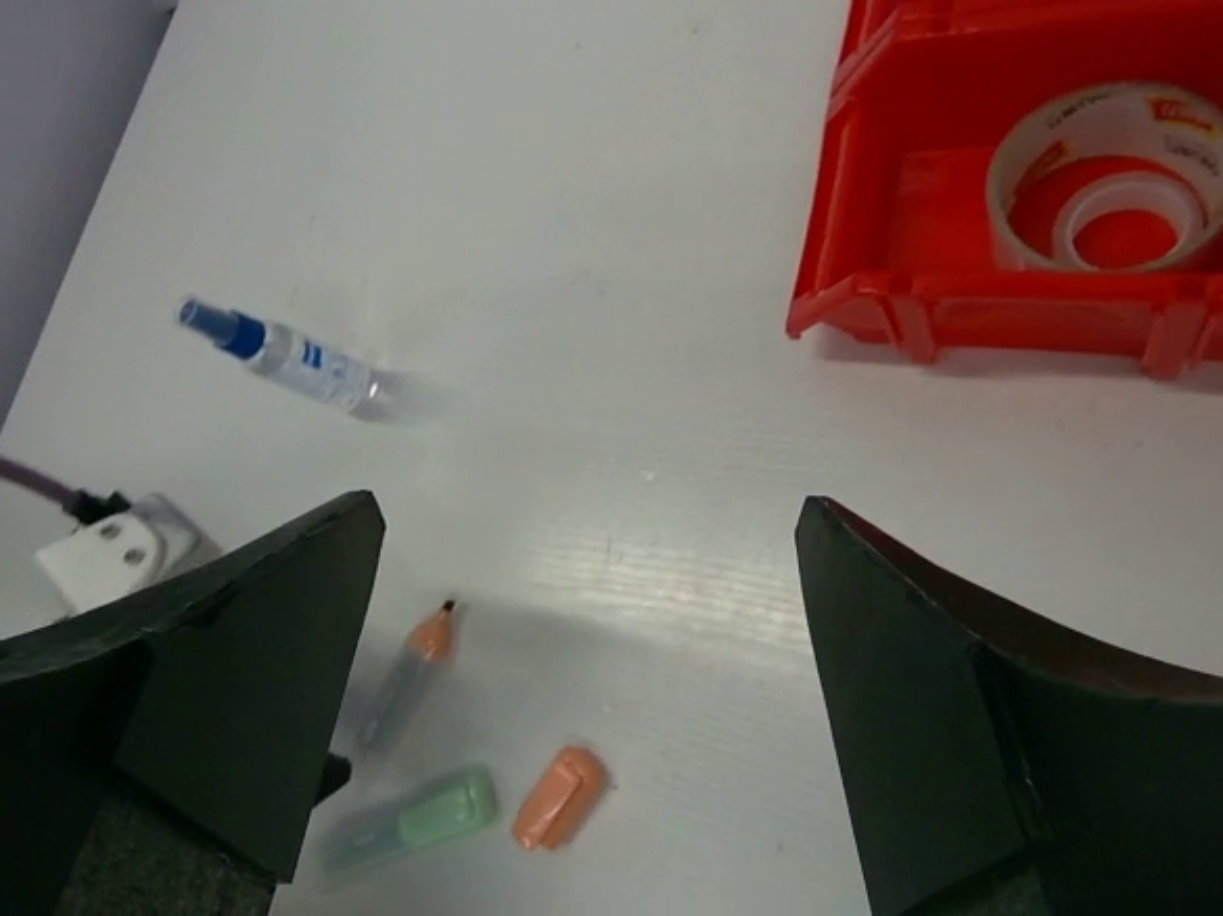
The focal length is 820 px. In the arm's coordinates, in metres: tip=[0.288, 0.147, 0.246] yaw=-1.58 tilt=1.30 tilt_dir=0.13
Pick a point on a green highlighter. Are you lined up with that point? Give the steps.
Green highlighter: pixel (452, 806)
Spot straight below the gripper: (858, 643)
Offset right in the picture ≈ -0.187 m
Offset up in the picture ≈ -0.066 m
Picture right, in the arm's axes = (cos(yaw), sin(yaw)) = (cos(-1.58), sin(-1.58)) = (-0.009, -1.000)
Picture up, in the arm's axes = (-sin(yaw), cos(yaw)) = (1.000, -0.009)
Move = offset right × picture right + offset up × picture up = -0.187 × (-0.009, -1.000) + (-0.066) × (1.000, -0.009) = (-0.064, 0.188) m
Goal = tip + move = (0.288, 0.147) + (-0.064, 0.188) = (0.224, 0.335) m
Distance to move = √((-0.064)² + 0.188²) = 0.199 m
Lined up (within 0.02 m)? 0.199 ≥ 0.02, so no
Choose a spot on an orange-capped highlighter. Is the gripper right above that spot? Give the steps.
Orange-capped highlighter: pixel (571, 785)
Spot straight below the gripper: (858, 643)
Offset right in the picture ≈ -0.124 m
Offset up in the picture ≈ -0.055 m
Picture right, in the arm's axes = (cos(yaw), sin(yaw)) = (cos(-1.58), sin(-1.58)) = (-0.009, -1.000)
Picture up, in the arm's axes = (-sin(yaw), cos(yaw)) = (1.000, -0.009)
Move = offset right × picture right + offset up × picture up = -0.124 × (-0.009, -1.000) + (-0.055) × (1.000, -0.009) = (-0.054, 0.124) m
Goal = tip + move = (0.288, 0.147) + (-0.054, 0.124) = (0.234, 0.271) m
Distance to move = √((-0.054)² + 0.124²) = 0.135 m
Lined up (within 0.02 m)? 0.135 ≥ 0.02, so no
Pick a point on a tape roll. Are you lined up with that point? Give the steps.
Tape roll: pixel (1175, 151)
Spot straight below the gripper: (858, 643)
Offset right in the picture ≈ 0.149 m
Offset up in the picture ≈ 0.177 m
Picture right, in the arm's axes = (cos(yaw), sin(yaw)) = (cos(-1.58), sin(-1.58)) = (-0.009, -1.000)
Picture up, in the arm's axes = (-sin(yaw), cos(yaw)) = (1.000, -0.009)
Move = offset right × picture right + offset up × picture up = 0.149 × (-0.009, -1.000) + 0.177 × (1.000, -0.009) = (0.176, -0.151) m
Goal = tip + move = (0.288, 0.147) + (0.176, -0.151) = (0.464, -0.004) m
Distance to move = √(0.176² + (-0.151)²) = 0.232 m
Lined up (within 0.02 m)? 0.232 ≥ 0.02, so no
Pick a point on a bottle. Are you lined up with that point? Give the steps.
Bottle: pixel (274, 352)
Spot straight below the gripper: (858, 643)
Offset right in the picture ≈ -0.265 m
Offset up in the picture ≈ 0.152 m
Picture right, in the arm's axes = (cos(yaw), sin(yaw)) = (cos(-1.58), sin(-1.58)) = (-0.009, -1.000)
Picture up, in the arm's axes = (-sin(yaw), cos(yaw)) = (1.000, -0.009)
Move = offset right × picture right + offset up × picture up = -0.265 × (-0.009, -1.000) + 0.152 × (1.000, -0.009) = (0.154, 0.264) m
Goal = tip + move = (0.288, 0.147) + (0.154, 0.264) = (0.442, 0.411) m
Distance to move = √(0.154² + 0.264²) = 0.306 m
Lined up (within 0.02 m)? 0.306 ≥ 0.02, so no
